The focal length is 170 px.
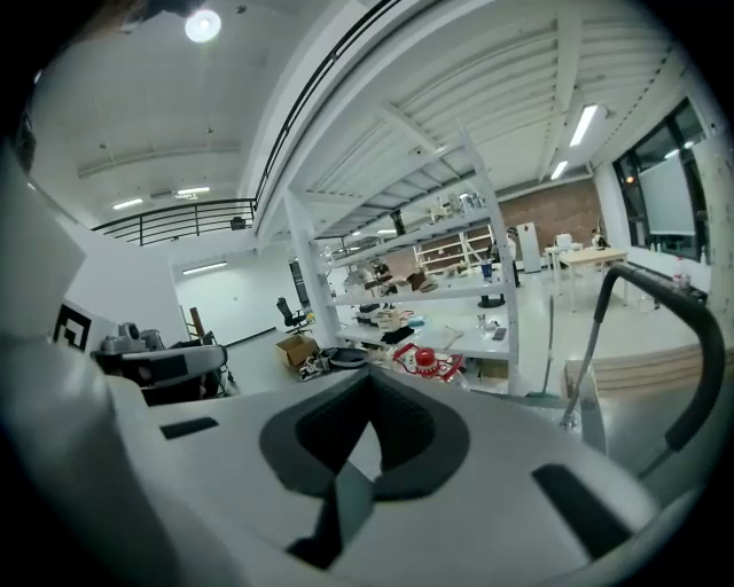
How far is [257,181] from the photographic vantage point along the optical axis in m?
4.440

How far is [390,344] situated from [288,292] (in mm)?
4985

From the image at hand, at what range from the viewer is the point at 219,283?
13.471 feet

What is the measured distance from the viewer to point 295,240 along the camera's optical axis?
6.996 feet

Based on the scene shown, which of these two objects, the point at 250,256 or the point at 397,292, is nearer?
the point at 397,292

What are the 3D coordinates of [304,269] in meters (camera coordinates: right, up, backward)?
(-0.851, 0.225, -2.129)

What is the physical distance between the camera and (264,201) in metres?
2.537

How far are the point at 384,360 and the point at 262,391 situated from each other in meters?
1.495

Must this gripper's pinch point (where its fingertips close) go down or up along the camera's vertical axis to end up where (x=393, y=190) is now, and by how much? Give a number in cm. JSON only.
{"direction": "up", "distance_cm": 84.3}

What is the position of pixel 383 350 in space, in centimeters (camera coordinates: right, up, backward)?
(16.9, -83.7, -222.4)

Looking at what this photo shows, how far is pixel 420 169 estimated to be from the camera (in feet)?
3.133

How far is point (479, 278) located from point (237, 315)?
582.0 centimetres

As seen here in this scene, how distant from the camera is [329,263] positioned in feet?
7.046

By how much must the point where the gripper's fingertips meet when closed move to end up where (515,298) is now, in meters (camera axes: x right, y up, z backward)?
(0.788, -0.007, -0.669)

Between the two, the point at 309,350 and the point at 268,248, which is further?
the point at 268,248

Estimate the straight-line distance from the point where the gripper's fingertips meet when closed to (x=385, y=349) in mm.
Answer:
2279

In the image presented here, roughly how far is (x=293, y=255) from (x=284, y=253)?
16.78 inches

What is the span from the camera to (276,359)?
255.5cm

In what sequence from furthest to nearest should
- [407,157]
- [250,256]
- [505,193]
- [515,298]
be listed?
1. [250,256]
2. [505,193]
3. [407,157]
4. [515,298]

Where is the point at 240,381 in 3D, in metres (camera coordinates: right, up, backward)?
(-1.876, -1.348, -1.958)

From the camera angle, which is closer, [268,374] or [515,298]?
[515,298]

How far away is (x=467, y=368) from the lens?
4.365 feet

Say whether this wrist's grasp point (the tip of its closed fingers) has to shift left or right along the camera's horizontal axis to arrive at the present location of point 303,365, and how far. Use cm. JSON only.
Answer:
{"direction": "left", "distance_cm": 85.4}

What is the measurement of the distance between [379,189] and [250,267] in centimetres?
520.7

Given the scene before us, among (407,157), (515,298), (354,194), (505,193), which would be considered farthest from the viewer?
(505,193)

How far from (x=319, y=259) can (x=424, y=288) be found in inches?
59.61

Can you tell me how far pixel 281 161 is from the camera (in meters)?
1.742
